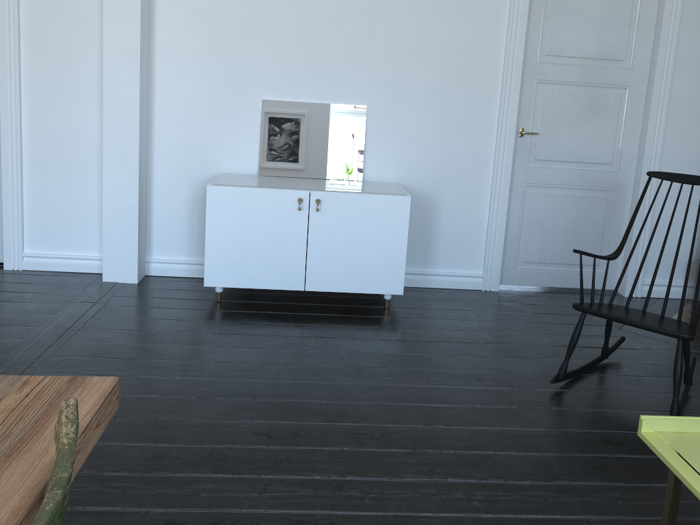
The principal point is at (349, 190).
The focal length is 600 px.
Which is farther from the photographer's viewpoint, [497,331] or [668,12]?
[668,12]

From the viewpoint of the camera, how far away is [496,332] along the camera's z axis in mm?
3482

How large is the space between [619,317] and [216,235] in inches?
86.2

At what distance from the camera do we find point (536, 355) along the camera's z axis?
320 cm

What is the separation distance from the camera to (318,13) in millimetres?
3926

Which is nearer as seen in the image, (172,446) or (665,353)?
(172,446)

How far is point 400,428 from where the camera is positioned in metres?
2.39

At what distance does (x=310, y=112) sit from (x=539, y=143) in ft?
5.28

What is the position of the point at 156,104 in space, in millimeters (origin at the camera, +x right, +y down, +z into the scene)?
(-1268, -568, 3954)

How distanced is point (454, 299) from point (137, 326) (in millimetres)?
2001

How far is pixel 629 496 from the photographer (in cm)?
206

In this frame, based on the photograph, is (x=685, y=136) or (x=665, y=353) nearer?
(x=665, y=353)

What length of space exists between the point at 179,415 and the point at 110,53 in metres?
2.32

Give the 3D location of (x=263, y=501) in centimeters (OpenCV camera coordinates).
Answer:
(-28, 99, 191)

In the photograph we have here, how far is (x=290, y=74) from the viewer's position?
3.98 meters

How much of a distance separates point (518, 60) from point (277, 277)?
6.99 ft

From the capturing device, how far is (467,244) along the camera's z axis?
13.9ft

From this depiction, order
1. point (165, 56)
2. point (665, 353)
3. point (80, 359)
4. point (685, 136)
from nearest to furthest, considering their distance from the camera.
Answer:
point (80, 359)
point (665, 353)
point (165, 56)
point (685, 136)

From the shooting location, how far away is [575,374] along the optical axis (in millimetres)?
2950

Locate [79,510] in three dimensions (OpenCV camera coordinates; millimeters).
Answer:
(-818, 969, 1821)

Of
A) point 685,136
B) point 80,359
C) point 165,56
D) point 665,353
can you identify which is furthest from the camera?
point 685,136

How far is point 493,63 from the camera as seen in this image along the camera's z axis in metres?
4.04

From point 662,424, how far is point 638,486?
27.3 feet
